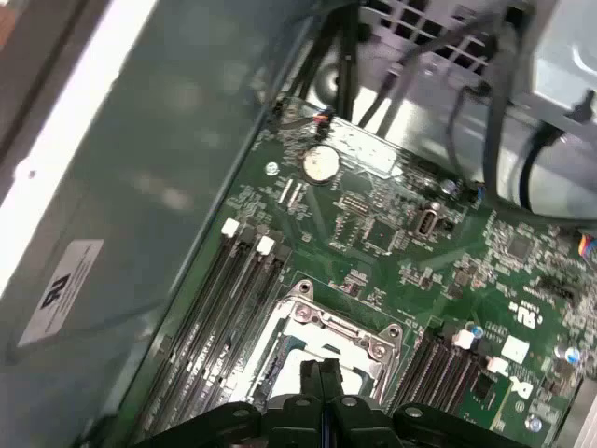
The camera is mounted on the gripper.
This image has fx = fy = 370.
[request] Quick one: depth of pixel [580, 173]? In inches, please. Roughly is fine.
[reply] Maybe 8 in.
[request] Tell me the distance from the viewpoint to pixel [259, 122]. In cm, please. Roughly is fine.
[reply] It's 21 cm away.
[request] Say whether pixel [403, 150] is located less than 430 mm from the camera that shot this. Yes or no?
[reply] Yes
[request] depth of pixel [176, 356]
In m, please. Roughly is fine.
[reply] Roughly 0.21 m from the viewpoint.
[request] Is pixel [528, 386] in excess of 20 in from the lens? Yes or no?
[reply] No
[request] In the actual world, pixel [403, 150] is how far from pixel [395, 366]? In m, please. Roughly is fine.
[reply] Close to 0.12 m.
